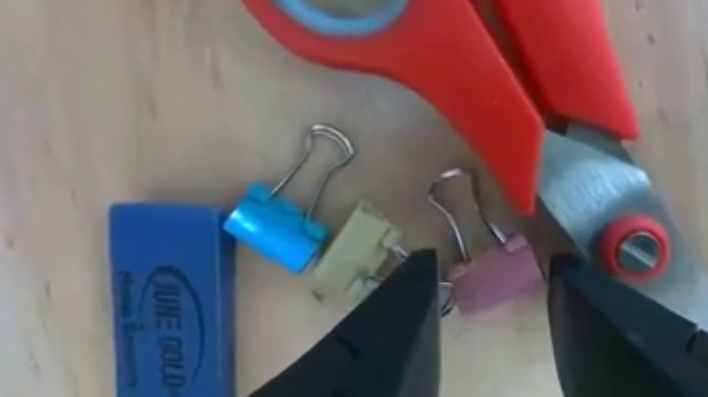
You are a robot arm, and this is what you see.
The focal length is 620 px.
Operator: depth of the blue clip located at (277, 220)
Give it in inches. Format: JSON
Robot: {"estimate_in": 4}
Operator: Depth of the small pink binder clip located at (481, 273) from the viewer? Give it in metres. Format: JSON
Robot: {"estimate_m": 0.10}
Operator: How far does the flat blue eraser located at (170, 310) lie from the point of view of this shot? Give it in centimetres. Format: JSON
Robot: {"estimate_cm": 11}
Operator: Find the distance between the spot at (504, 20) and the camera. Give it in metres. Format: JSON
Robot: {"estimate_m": 0.09}
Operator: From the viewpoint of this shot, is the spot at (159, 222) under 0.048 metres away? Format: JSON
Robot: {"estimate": false}
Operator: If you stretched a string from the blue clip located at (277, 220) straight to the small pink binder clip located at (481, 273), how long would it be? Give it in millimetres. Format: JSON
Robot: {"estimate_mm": 35}
